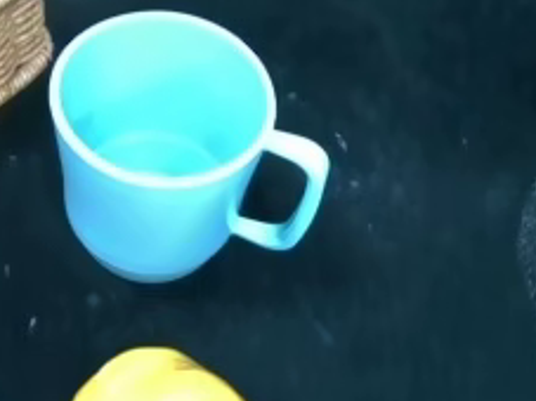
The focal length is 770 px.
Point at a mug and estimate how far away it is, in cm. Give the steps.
Pixel: (161, 90)
Endpoints: (152, 12), (214, 250)
Apparent span = √((214 − 152)² + (250 − 12)²) = 246 px
True span ≈ 9.5 cm
Distance = focal length × true span / apparent span = 770 × 9.5 / 246 = 29.7 cm
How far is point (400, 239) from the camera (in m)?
0.363
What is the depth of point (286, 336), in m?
0.334
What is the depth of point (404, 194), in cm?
37.6
